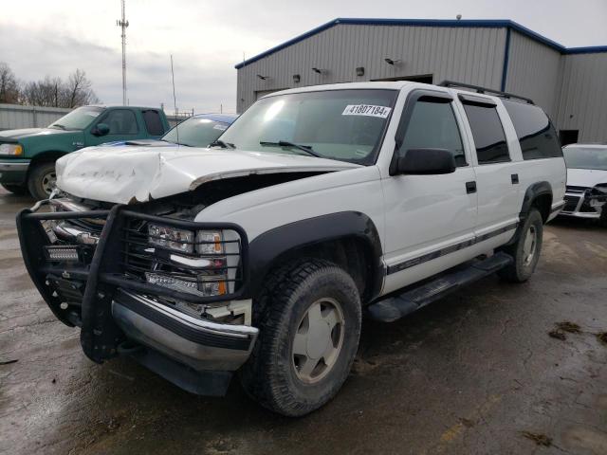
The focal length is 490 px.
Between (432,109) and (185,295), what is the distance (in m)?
2.52

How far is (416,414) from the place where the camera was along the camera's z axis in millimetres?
2848

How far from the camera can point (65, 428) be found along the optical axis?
8.64 ft

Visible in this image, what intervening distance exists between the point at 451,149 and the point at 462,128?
25 centimetres

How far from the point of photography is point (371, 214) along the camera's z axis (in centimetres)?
298

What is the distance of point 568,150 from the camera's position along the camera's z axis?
35.2 feet

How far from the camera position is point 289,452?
2.47m

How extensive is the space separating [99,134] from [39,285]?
24.8 feet

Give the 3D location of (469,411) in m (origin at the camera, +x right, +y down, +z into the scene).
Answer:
(0.98, 1.08, 2.89)

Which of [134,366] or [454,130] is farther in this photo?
[454,130]

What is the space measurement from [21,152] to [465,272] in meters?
8.29

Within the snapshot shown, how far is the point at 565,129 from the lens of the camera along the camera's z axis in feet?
61.8

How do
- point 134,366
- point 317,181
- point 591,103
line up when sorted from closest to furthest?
point 317,181 < point 134,366 < point 591,103

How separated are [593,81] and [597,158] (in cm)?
991

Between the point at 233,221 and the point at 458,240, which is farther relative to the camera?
the point at 458,240

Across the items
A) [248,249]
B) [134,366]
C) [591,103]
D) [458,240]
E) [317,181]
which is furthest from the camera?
[591,103]

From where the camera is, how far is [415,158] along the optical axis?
3037 millimetres

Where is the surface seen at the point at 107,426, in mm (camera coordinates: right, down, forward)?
(-1058, 1073, 2666)

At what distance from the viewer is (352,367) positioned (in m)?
3.40

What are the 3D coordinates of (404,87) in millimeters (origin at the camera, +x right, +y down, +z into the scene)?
(723, -1001, 3531)

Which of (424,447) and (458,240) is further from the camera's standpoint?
(458,240)

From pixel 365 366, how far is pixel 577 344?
1.82 meters

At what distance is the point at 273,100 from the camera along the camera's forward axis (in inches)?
166
